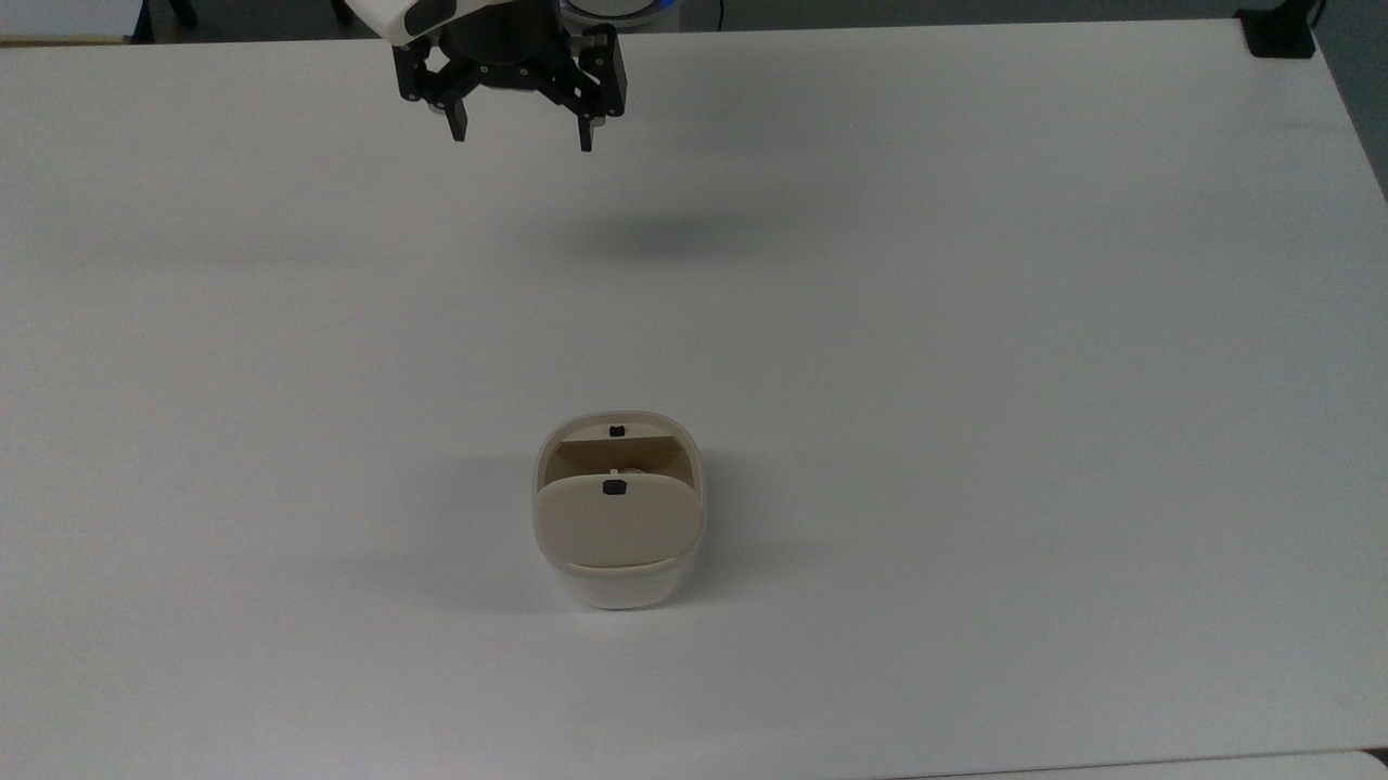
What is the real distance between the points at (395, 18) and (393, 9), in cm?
0.5
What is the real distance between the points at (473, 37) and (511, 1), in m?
0.04
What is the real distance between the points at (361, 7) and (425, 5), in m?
0.03
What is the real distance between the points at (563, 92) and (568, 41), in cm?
3.5
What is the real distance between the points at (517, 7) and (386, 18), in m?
0.08
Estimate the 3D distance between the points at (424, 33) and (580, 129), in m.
0.12
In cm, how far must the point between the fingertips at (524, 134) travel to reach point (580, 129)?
5.3
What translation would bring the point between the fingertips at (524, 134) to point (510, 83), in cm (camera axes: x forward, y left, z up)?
-6.7, -0.2, 1.6
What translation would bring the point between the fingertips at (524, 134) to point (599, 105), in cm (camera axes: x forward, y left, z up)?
-4.5, -6.0, 0.8
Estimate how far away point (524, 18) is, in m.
0.57
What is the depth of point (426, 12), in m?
0.52
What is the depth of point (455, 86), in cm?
64.5
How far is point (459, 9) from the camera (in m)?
0.53
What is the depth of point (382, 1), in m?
0.51
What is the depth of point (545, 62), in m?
0.63
